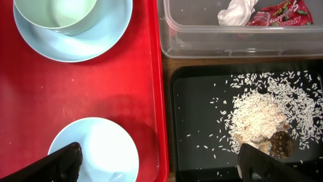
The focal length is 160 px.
Along the gripper's own axes, the pale blue bowl at x=96, y=151 is offset from the fingertips by 9.8 cm to the left, 11.7 cm down and 11.4 cm forward.
Along the tool axis, the red tray at x=76, y=86 sits beyond the tool tip by 16.8 cm.
Measured along the approach axis, the fingertips are short of the black tray at x=201, y=116 by 14.8 cm.
In this image, the red tray at x=76, y=86 sits on the gripper's left.
